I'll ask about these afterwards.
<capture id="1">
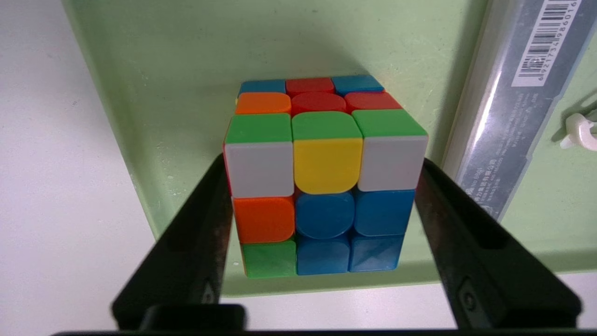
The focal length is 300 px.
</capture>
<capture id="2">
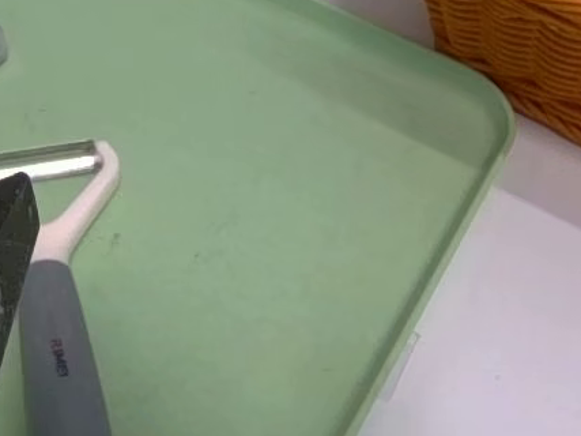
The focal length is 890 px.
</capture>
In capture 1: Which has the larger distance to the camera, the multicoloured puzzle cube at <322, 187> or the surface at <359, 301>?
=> the surface at <359, 301>
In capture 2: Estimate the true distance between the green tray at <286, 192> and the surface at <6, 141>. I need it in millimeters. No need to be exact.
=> 109mm
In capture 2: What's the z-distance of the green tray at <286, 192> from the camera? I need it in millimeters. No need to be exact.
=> 340mm
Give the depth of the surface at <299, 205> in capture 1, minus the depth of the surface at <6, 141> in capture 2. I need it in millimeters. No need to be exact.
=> -251mm
